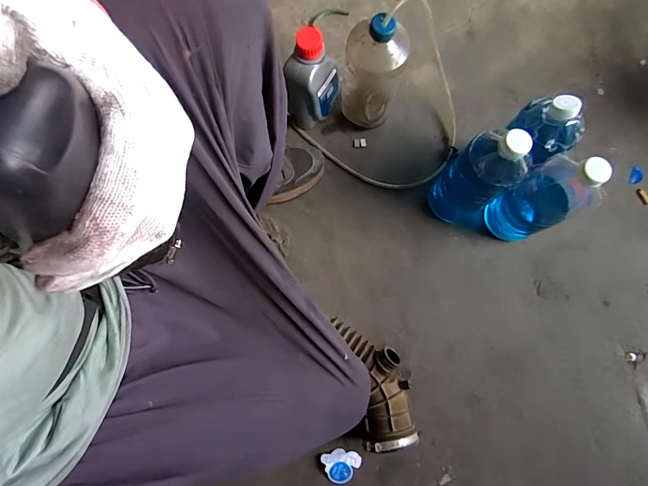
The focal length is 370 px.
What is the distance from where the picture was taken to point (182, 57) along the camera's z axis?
250 millimetres

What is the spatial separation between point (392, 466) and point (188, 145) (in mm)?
689

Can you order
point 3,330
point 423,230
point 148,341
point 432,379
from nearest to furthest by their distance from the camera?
point 3,330, point 148,341, point 432,379, point 423,230

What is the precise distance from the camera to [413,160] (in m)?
0.781

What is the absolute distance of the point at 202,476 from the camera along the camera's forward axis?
1.321ft

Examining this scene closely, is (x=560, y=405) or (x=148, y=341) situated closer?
(x=148, y=341)

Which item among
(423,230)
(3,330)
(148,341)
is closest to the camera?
(3,330)

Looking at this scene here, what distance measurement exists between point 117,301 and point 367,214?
0.508m

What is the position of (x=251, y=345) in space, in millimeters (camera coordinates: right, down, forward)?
(-90, 128, 457)

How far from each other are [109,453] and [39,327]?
184mm

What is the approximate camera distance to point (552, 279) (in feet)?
2.458

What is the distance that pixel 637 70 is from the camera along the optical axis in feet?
2.770

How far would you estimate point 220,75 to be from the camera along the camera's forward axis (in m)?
0.271

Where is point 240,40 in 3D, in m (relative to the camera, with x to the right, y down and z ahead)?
(-0.064, -0.156, 0.282)

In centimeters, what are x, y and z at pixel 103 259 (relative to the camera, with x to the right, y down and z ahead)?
(-9.9, 0.7, 16.4)

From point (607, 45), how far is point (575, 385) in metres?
0.756

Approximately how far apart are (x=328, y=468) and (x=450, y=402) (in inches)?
10.05

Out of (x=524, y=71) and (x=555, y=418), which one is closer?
(x=555, y=418)

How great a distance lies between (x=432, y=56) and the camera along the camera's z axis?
0.811 m

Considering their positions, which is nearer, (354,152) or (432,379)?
(432,379)

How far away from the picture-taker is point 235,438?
1.336ft

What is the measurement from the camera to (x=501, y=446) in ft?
2.198

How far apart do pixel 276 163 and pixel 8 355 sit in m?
0.380
